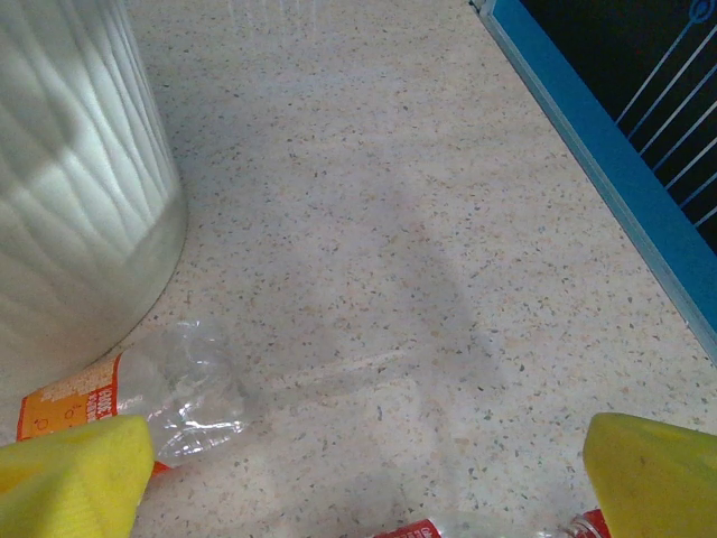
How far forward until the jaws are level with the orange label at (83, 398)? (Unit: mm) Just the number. 67
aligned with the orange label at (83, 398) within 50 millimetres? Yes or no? No.
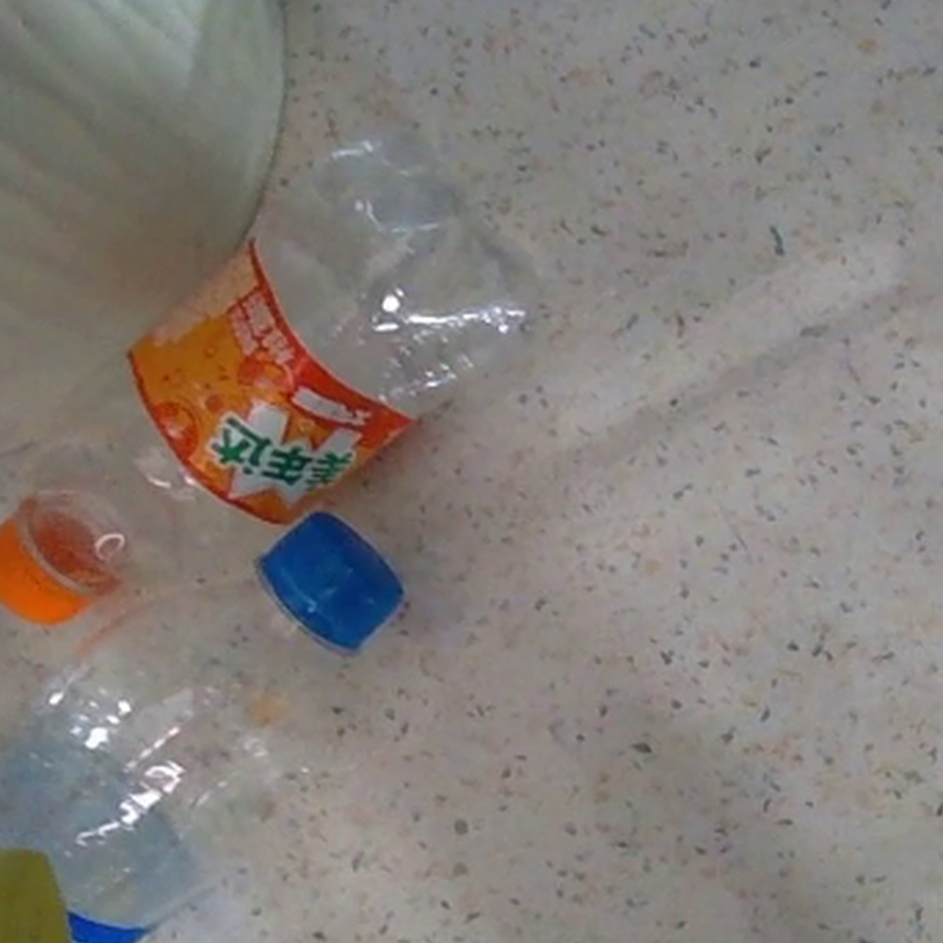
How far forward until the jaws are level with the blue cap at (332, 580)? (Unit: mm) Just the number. 140
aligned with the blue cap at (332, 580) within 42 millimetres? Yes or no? No.
